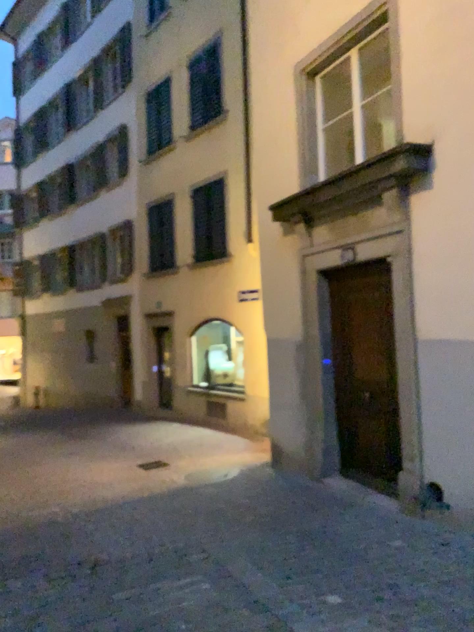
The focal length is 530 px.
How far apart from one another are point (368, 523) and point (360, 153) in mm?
3280

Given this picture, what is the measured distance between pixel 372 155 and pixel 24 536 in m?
4.59

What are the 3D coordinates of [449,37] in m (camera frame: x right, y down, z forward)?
(1.66, -2.12, 4.13)

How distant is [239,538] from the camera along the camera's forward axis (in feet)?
13.8

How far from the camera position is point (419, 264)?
14.6 ft

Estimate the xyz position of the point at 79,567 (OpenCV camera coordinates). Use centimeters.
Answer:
(-113, 186, 381)

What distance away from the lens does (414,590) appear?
10.3 feet

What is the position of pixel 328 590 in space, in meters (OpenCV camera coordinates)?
(0.56, 1.70, 3.21)

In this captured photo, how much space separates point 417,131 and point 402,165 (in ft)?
1.27

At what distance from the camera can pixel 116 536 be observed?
443 centimetres

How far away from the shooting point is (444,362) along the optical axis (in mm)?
4238

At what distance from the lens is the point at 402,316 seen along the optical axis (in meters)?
4.69

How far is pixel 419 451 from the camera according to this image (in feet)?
14.9

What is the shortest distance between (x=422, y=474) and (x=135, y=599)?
101 inches

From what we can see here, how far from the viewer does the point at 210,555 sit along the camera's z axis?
12.7 ft

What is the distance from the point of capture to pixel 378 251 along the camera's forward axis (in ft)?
16.3
